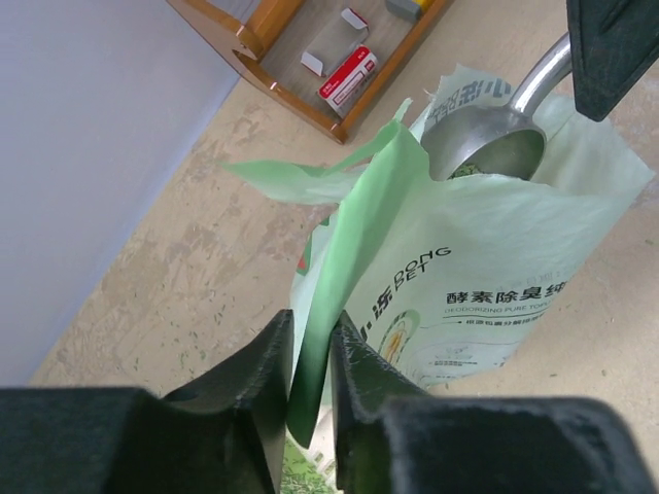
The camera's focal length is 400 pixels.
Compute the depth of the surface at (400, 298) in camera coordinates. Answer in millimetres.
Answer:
~205 mm.
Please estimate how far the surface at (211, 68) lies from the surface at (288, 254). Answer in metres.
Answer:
~0.262 m.
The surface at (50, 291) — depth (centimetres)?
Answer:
~53.8 cm.
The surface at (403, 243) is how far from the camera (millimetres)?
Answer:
~181 mm.
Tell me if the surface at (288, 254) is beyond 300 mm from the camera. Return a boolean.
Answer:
True
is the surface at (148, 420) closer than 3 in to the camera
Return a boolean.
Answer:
True
